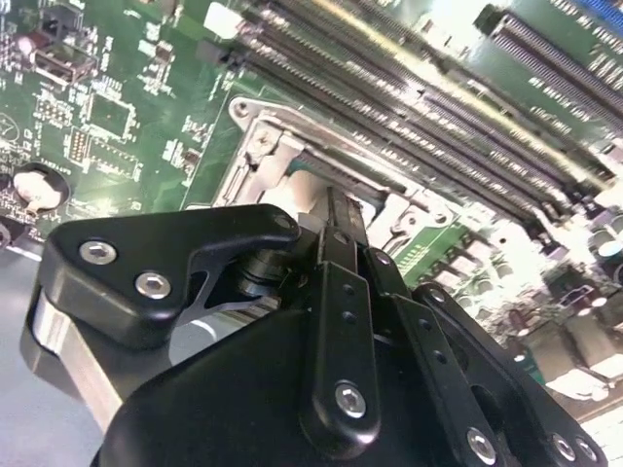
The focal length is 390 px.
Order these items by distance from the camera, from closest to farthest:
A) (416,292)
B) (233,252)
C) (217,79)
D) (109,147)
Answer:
(233,252) < (416,292) < (217,79) < (109,147)

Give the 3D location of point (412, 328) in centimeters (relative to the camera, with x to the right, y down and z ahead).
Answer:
(2.4, 2.2, 8.9)

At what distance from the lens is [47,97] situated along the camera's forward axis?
15.1 cm

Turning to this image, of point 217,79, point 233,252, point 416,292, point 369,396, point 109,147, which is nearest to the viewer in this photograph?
point 369,396

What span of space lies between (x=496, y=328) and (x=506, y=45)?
0.149 meters

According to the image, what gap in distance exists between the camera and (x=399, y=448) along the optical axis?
0.066 metres

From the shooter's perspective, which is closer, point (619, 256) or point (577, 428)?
point (577, 428)

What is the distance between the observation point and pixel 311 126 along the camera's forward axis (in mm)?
147

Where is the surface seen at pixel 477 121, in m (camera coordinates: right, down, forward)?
(0.061, -0.041, 0.140)

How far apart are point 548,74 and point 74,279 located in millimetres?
144

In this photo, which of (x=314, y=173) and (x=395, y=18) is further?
(x=314, y=173)

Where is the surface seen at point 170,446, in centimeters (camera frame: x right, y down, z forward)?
(-1.9, 2.9, 5.2)

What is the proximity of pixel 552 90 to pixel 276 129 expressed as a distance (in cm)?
9.8

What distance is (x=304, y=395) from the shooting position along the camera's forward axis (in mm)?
65

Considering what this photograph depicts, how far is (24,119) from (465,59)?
6.83 inches

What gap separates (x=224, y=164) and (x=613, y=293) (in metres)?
0.196

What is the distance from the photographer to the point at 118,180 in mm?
172

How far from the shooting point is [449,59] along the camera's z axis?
12.9 cm

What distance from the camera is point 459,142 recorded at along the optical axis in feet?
0.478

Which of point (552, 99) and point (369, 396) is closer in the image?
point (369, 396)

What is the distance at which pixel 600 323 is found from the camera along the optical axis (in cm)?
18.6

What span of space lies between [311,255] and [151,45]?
9.6 centimetres

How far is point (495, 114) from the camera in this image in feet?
0.455
